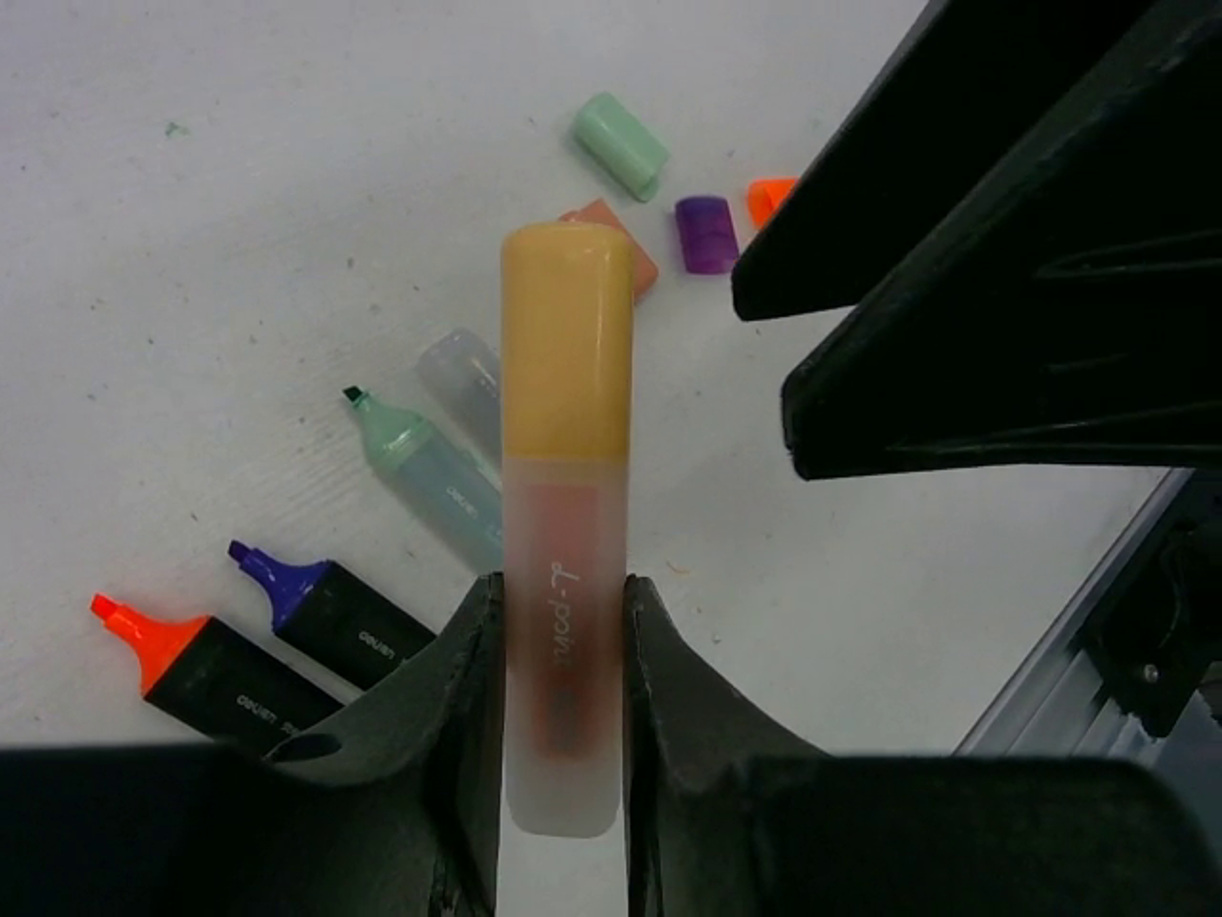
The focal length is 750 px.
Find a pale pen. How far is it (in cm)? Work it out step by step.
Location: (564, 734)
Edges: (561, 835), (572, 222)
Apparent size = √((572 - 561)² + (835 - 222)²) = 613 px
True size ≈ 11.6 cm
Distance = focal length × true size / apparent size = 750 × 11.6 / 613 = 14.2 cm
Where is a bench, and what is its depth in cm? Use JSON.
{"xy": [212, 251], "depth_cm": 24.5}
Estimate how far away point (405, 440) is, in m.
0.248
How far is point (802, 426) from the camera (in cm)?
9.6
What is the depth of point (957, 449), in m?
0.095
